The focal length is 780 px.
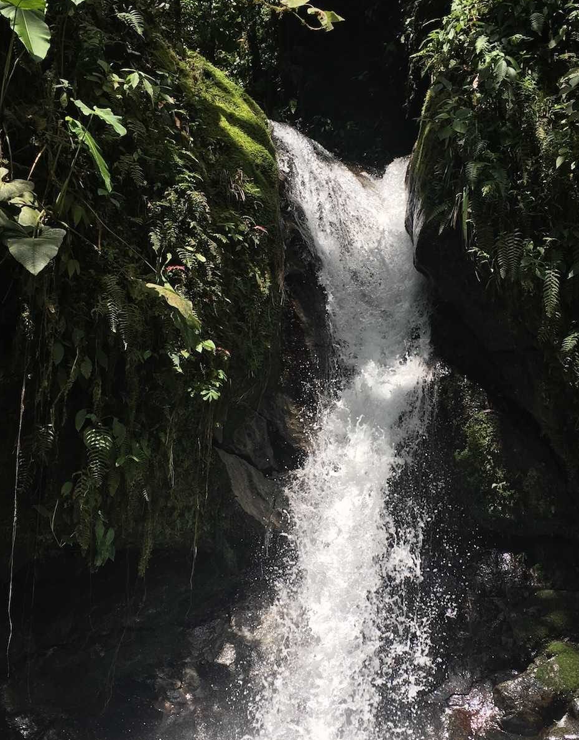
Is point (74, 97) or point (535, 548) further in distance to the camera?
point (535, 548)

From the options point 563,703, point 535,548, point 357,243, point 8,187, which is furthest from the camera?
point 357,243

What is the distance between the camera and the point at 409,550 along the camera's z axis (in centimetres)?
652

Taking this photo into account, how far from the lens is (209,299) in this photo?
5466mm

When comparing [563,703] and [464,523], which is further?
[464,523]

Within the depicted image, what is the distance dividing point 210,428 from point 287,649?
1921 mm

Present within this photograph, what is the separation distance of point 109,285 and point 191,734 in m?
3.34

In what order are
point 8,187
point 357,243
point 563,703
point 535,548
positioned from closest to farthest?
point 8,187, point 563,703, point 535,548, point 357,243

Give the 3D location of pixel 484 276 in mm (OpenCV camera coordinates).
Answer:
(1611, -772, 6368)

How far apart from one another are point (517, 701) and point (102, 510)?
330 cm

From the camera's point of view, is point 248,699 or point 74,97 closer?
point 74,97

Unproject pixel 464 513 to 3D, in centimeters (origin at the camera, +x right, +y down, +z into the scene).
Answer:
(154, 126, 666)

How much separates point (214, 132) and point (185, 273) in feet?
5.04

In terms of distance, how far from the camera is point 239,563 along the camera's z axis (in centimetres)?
635

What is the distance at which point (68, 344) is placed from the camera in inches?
185

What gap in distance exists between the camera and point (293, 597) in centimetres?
628

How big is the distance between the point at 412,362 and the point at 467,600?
2425 millimetres

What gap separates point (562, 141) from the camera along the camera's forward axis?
5836 mm

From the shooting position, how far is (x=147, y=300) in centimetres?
498

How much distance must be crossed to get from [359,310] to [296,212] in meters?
1.21

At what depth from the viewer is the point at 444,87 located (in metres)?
6.80

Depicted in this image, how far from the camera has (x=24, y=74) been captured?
4.71 m

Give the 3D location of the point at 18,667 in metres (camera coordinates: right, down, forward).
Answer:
(-1.98, 2.18, 5.74)
